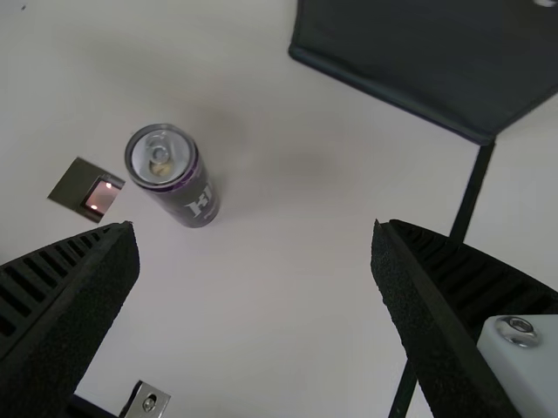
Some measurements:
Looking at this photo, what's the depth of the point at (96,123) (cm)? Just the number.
42.8

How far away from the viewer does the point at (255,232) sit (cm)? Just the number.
40.5

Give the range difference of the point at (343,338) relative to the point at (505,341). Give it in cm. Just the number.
32.1

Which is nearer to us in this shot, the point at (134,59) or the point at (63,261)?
point at (63,261)

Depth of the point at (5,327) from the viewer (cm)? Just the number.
6.9

